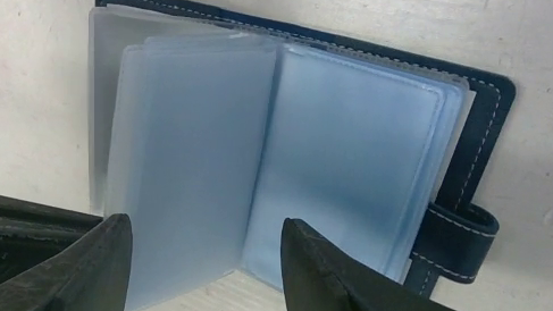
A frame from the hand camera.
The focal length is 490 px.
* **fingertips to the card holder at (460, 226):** 83 millimeters
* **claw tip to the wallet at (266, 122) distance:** 49 millimeters
